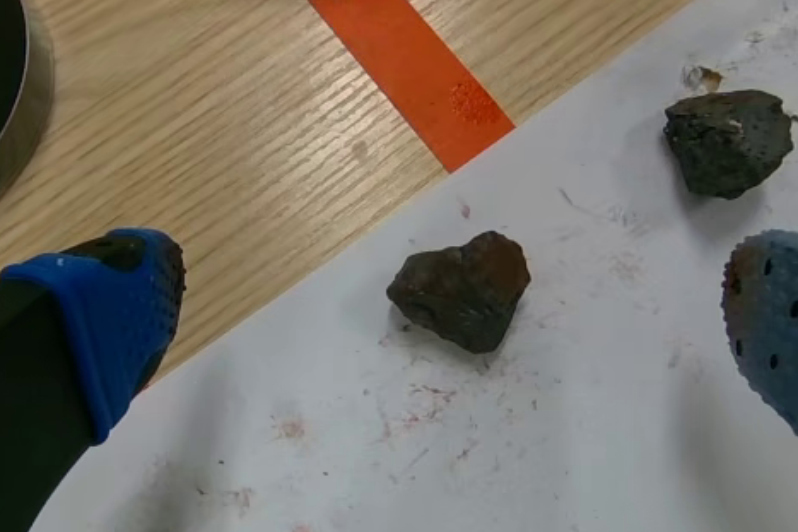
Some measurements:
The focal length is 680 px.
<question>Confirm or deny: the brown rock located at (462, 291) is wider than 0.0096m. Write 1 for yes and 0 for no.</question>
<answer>1</answer>
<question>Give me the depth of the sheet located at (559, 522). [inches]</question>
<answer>I'd say 5.4in.</answer>
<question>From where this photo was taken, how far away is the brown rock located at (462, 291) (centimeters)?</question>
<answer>13.0cm or so.</answer>
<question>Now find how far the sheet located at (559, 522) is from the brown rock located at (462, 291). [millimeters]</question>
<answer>Straight line: 52mm.</answer>
